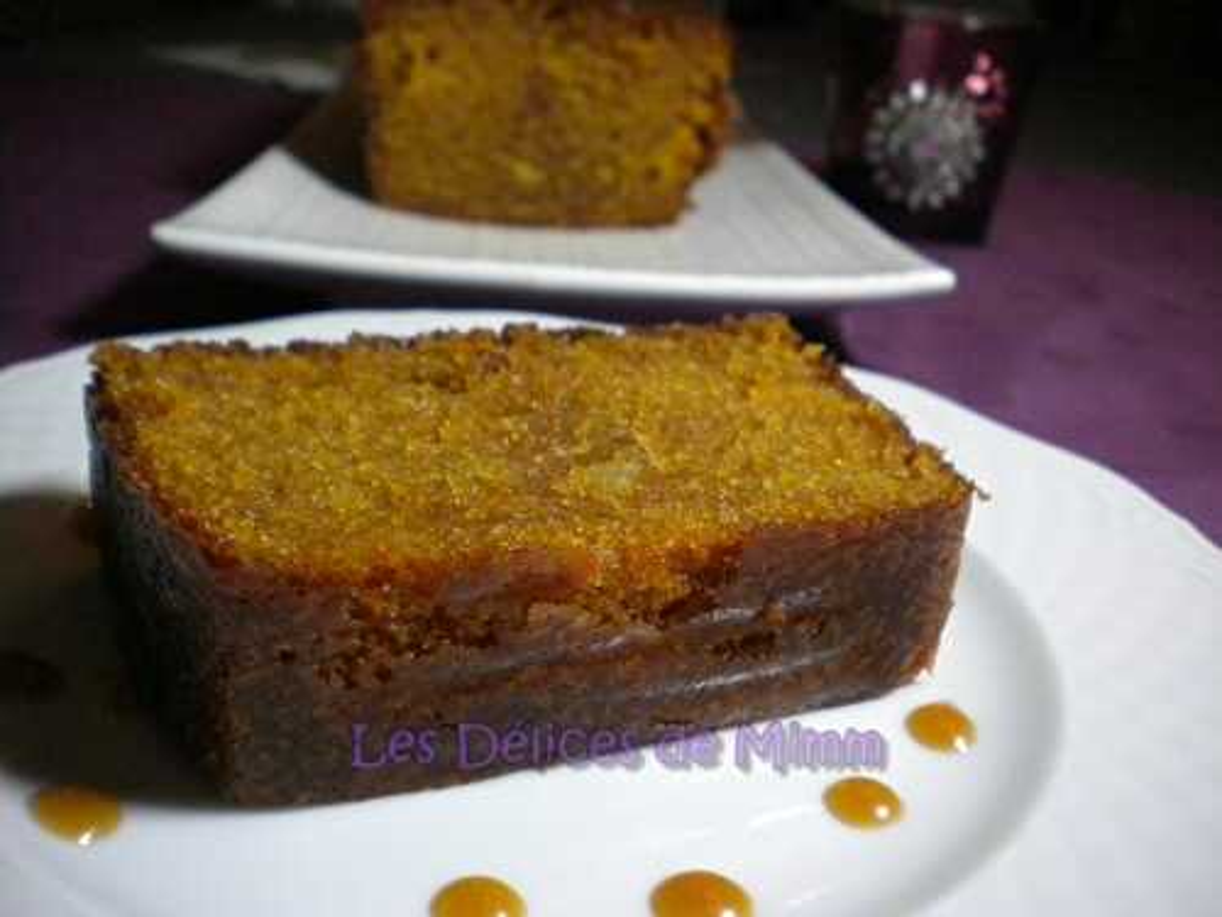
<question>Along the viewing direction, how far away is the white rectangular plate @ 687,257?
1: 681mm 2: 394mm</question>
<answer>2</answer>
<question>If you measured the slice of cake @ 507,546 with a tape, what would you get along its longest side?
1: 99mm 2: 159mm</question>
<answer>1</answer>
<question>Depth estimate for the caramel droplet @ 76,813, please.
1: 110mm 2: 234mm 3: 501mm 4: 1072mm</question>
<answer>2</answer>
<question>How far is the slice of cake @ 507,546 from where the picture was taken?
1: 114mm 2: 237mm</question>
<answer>2</answer>
